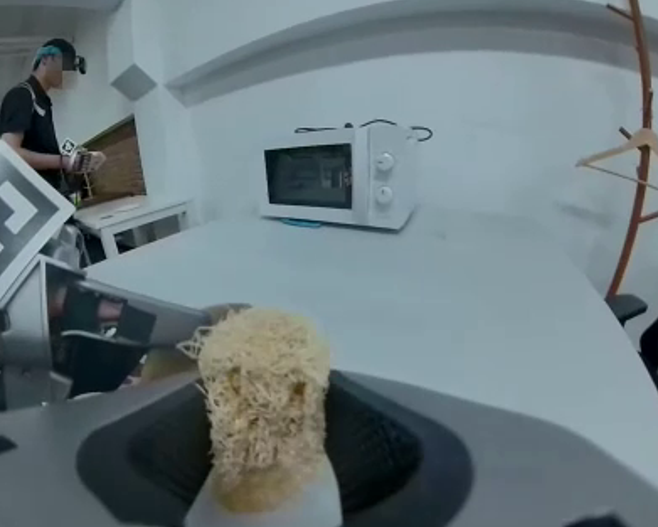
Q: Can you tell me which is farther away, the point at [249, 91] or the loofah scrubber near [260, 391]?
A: The point at [249, 91].
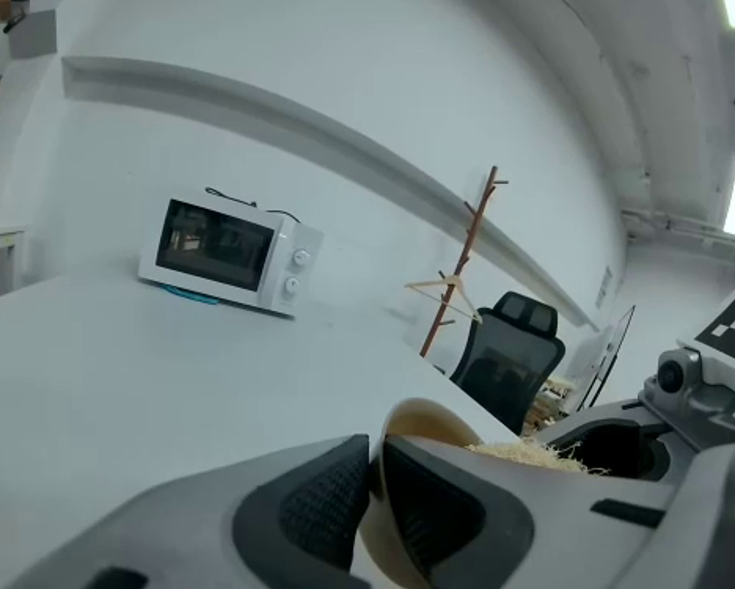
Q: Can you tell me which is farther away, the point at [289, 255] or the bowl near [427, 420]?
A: The point at [289, 255].
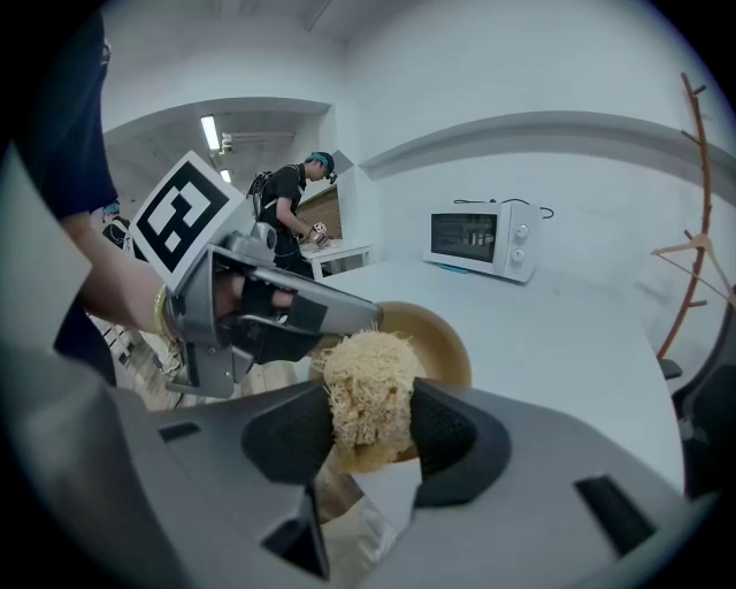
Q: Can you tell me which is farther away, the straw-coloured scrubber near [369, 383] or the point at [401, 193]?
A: The point at [401, 193].
